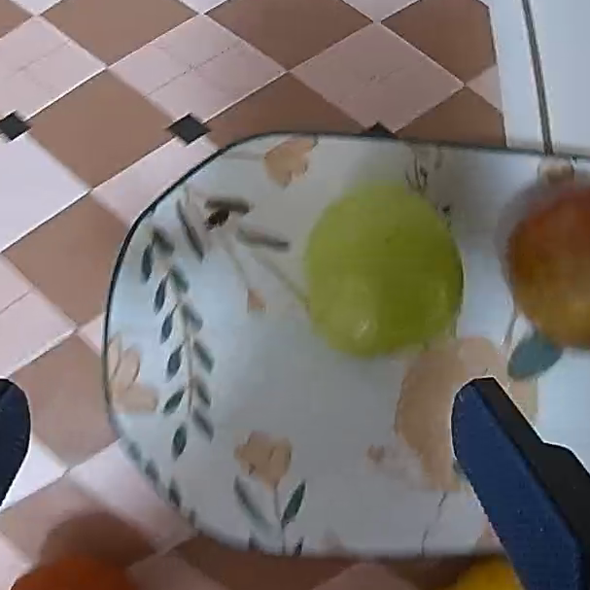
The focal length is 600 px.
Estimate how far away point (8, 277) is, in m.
0.246
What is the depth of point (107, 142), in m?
0.259
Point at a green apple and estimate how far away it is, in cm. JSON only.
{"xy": [381, 257], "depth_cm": 18.8}
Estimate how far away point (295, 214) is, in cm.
23.7
